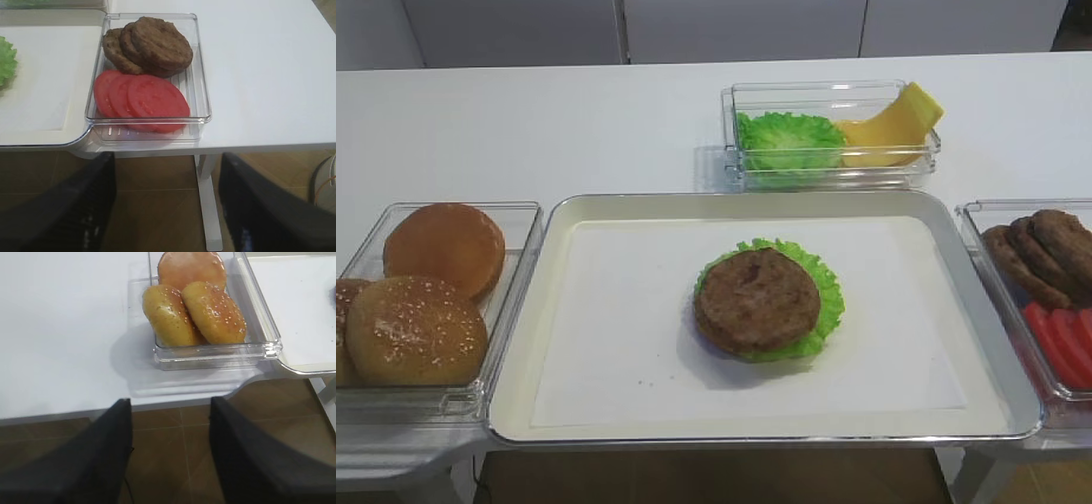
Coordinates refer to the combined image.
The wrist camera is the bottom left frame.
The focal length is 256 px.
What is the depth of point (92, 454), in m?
0.07
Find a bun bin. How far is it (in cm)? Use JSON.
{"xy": [262, 336], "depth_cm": 30.3}
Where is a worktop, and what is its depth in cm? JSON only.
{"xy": [63, 321], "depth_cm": 35.1}
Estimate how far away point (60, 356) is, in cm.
31.8
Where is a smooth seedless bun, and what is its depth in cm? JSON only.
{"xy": [191, 269], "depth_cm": 34.6}
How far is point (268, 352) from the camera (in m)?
0.28
